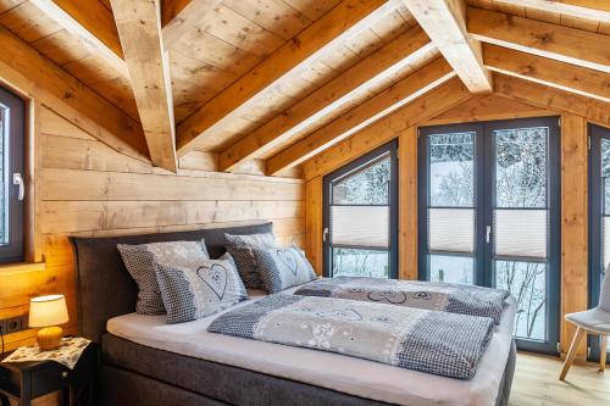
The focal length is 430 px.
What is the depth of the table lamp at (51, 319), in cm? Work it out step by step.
Edge pixels: (48, 294), (48, 350)
True span ≈ 28.2 cm
Apparent span = 350 - 294 = 56 px
Depth = focal length × true span / apparent span = 430 × 28.2 / 56 = 216.5 cm
